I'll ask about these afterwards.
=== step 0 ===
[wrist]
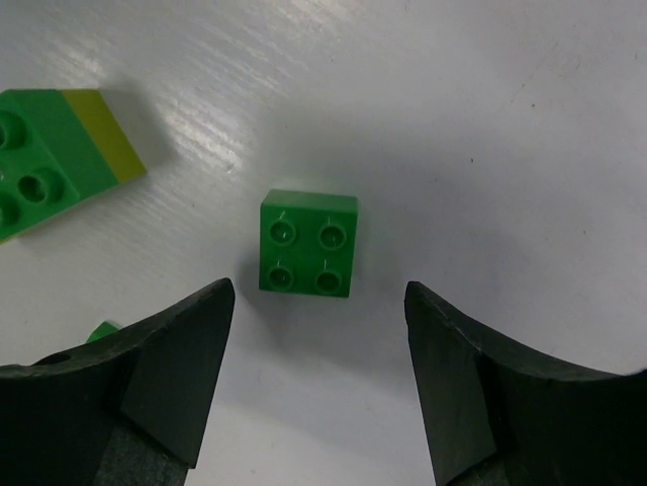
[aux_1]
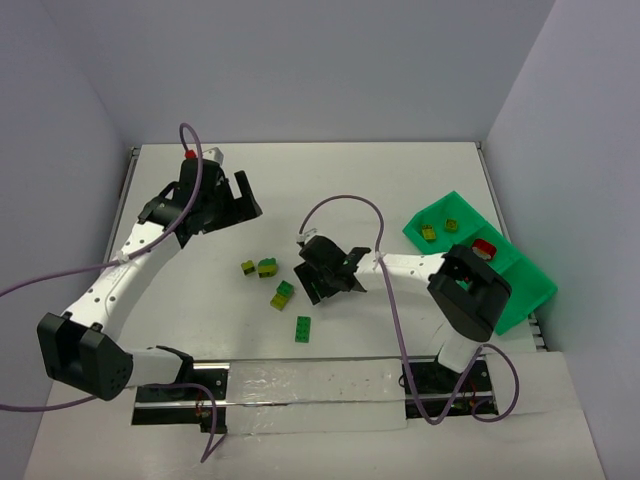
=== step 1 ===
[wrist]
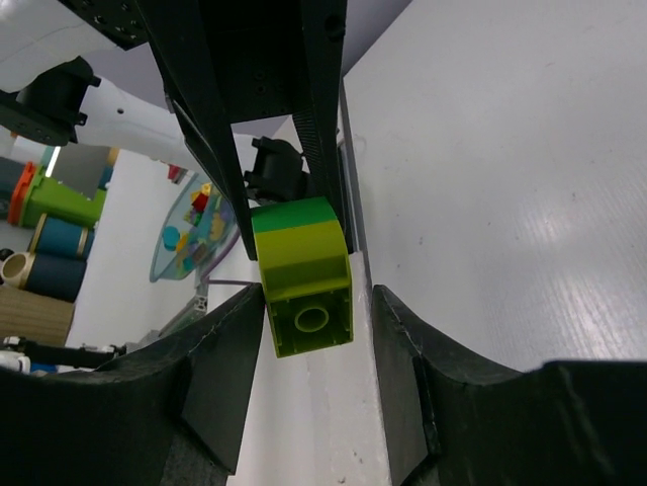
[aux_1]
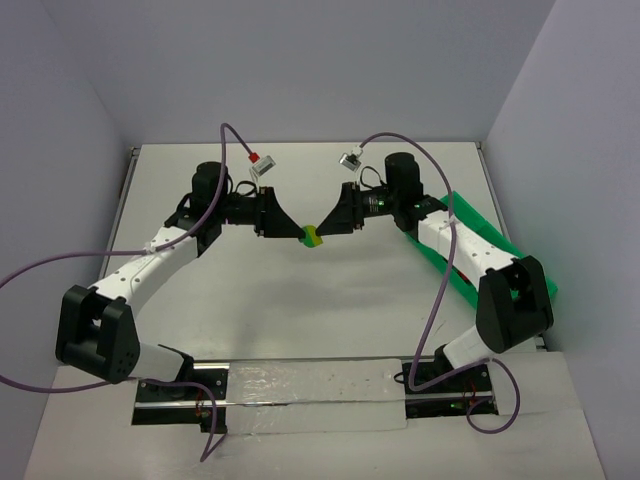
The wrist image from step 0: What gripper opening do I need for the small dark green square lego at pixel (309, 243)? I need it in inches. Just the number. 1.2
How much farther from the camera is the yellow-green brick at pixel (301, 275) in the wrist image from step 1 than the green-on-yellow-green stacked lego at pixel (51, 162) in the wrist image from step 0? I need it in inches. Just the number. 1.4
